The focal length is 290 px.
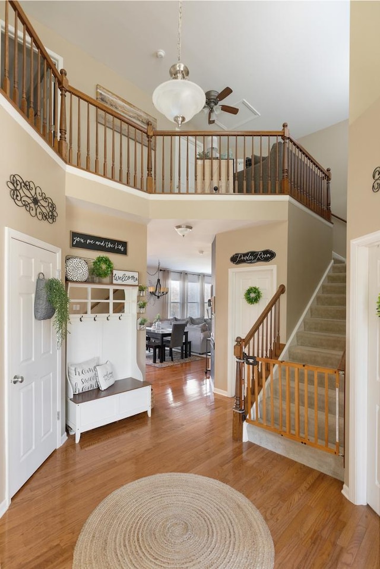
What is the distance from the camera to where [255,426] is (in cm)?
334

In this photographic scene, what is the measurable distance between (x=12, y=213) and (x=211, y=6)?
3.74 meters

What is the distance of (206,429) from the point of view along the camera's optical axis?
3.68 m

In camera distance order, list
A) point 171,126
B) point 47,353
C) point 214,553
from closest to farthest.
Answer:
point 214,553 < point 47,353 < point 171,126

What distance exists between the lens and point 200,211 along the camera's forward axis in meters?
4.15

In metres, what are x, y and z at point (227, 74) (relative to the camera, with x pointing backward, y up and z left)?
(-4.94, 3.58, -0.64)

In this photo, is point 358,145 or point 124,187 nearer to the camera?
point 358,145

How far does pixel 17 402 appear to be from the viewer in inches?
94.3

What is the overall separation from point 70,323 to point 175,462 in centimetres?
183

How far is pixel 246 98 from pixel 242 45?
4.08 ft

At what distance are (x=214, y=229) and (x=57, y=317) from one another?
2.91 m

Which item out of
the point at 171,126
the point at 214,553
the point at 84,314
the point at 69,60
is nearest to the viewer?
the point at 214,553

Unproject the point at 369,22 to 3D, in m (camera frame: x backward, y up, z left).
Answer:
(-2.25, 2.03, -1.39)

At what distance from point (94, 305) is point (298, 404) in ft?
9.37

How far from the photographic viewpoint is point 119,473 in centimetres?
274

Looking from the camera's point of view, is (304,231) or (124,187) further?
(304,231)

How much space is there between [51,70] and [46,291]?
7.64ft

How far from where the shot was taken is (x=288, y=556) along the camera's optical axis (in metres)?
1.86

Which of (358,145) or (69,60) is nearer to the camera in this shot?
(358,145)

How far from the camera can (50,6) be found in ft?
12.6

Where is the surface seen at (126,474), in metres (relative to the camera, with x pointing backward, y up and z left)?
(-2.72, -1.78, 0.59)

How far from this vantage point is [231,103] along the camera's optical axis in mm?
5660

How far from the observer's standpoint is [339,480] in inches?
104
